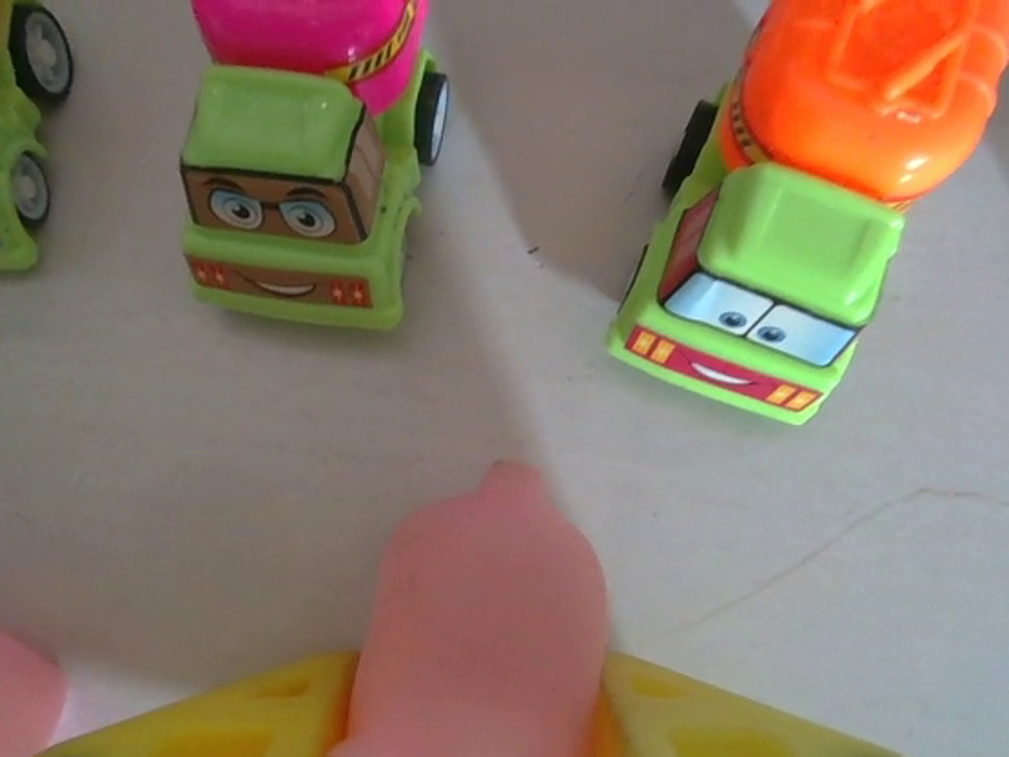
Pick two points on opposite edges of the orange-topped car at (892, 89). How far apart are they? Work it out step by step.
Physical size ≈ 2.6 cm
Edge pixels: (746, 56), (992, 112)
Apparent size = √((992 - 746)² + (112 - 56)²) = 252 px
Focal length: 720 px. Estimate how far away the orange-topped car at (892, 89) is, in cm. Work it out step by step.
Distance = focal length × physical size / apparent size = 720 × 2.6 / 252 = 7.4 cm
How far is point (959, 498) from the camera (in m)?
0.100
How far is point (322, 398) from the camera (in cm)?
10.4
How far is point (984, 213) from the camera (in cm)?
10.9
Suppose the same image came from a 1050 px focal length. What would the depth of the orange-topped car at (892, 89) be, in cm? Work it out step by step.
Distance = focal length × physical size / apparent size = 1050 × 2.6 / 252 = 10.8 cm
